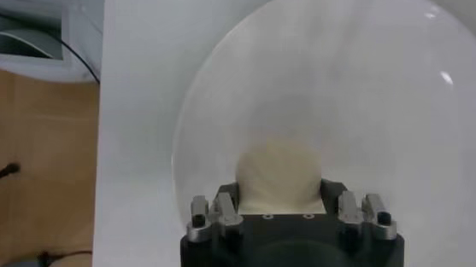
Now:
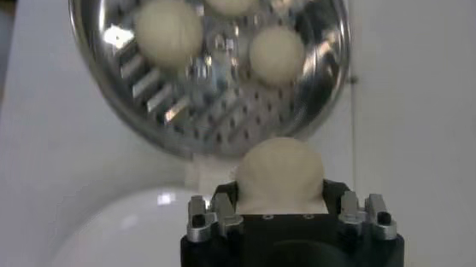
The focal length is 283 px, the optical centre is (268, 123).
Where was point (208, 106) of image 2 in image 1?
out of view
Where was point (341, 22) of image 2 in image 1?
out of view
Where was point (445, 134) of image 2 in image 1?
out of view
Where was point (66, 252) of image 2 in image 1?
[213, 64]
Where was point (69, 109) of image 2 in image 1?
out of view
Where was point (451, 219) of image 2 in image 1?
out of view
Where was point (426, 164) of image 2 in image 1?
out of view
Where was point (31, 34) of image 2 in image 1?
out of view
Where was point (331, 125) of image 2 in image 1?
out of view
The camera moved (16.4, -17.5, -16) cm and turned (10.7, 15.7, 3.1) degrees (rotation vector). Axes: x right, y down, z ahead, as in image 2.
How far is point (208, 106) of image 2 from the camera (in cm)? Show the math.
Match in image 1: out of view, so can't triangulate
Estimated depth ≈ 34.2 cm
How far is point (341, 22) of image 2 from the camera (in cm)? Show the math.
Match in image 1: out of view, so can't triangulate
Estimated depth ≈ 35.2 cm
